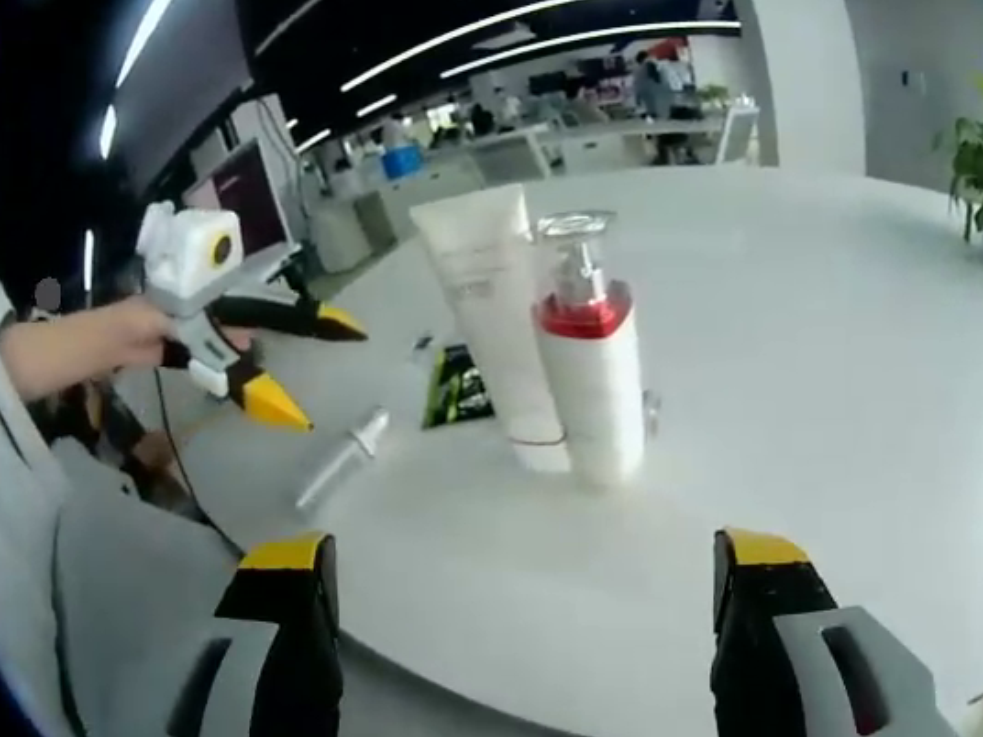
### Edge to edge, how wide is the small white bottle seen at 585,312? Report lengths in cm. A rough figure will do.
About 5 cm, judging by the image.

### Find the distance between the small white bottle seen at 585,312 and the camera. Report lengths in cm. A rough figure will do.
It's 17 cm away.

